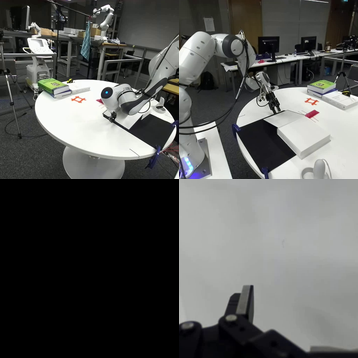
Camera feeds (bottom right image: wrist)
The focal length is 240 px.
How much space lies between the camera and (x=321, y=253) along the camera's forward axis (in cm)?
14.7

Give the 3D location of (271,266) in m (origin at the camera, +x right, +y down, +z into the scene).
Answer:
(0.002, -0.001, 0.173)

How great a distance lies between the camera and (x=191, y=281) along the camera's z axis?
241 millimetres

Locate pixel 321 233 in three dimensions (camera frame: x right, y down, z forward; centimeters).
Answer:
(3.2, -2.1, 14.2)

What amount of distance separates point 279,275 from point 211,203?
0.251ft

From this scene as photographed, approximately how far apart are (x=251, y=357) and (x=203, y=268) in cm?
14.1

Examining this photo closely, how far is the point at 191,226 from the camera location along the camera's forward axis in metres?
0.21

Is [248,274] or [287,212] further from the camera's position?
[248,274]

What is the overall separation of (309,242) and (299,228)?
0.01 m

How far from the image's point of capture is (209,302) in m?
0.23

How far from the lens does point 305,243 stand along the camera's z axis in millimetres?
151

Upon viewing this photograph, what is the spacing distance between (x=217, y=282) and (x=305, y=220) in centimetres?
10.6

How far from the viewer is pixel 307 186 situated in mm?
136

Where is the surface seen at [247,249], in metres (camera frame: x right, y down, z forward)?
(-0.016, -0.015, 0.179)

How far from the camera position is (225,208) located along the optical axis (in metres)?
0.18

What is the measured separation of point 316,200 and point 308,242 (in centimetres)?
2.6

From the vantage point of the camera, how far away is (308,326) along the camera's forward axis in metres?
0.17

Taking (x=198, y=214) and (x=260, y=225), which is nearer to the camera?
(x=260, y=225)

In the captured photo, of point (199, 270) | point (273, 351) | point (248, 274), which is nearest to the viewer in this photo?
point (273, 351)

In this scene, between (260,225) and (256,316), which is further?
(256,316)

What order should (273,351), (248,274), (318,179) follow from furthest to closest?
(248,274), (318,179), (273,351)

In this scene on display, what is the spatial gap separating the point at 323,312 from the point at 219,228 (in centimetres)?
10.2

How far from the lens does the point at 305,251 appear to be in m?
0.15
